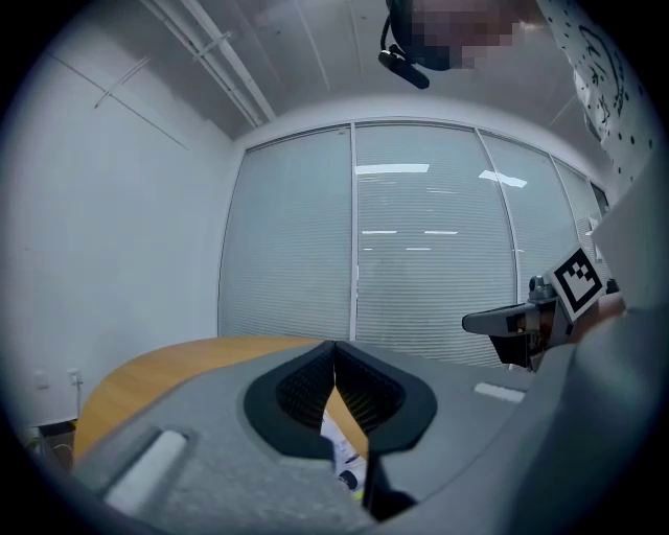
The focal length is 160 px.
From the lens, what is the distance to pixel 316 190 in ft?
3.557

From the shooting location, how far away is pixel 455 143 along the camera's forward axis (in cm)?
90.1

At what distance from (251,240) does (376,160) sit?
3.704 feet

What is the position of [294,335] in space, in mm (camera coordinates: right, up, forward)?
(-259, -466, 955)

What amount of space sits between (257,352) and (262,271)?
60.4cm

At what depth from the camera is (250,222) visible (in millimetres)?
1172

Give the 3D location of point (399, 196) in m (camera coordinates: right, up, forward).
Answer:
(0.429, 0.442, 0.942)

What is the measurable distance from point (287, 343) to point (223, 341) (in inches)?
13.72

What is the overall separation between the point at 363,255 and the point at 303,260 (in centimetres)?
38.5

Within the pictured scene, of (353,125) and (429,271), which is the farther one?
(353,125)

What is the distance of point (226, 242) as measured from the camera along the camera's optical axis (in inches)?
47.31

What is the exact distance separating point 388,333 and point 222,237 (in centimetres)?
148.2

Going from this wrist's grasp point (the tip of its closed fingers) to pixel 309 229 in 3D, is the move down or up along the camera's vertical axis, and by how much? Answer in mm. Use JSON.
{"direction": "up", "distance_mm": 291}

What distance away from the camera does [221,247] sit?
118.8 centimetres

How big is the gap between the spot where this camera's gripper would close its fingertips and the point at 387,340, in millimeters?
872

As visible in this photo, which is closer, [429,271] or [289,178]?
[429,271]

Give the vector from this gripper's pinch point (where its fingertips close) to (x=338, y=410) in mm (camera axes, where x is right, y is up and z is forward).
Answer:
(2, -312, 200)

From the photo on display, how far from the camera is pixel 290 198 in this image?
1123 mm

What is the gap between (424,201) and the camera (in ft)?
2.960

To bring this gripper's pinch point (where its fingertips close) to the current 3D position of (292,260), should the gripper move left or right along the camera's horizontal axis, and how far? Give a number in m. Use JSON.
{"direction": "left", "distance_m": 0.290}

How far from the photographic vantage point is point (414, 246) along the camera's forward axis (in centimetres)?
88.0

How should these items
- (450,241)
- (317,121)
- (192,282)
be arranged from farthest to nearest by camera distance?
(317,121) → (192,282) → (450,241)

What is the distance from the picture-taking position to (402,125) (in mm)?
1022

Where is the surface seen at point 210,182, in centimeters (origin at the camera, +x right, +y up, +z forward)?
(-121.7, 81.1, 121.4)

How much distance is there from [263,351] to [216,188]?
1.600 m

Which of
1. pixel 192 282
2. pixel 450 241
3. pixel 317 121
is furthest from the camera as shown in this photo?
pixel 317 121

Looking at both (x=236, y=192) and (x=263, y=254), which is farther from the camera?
(x=236, y=192)
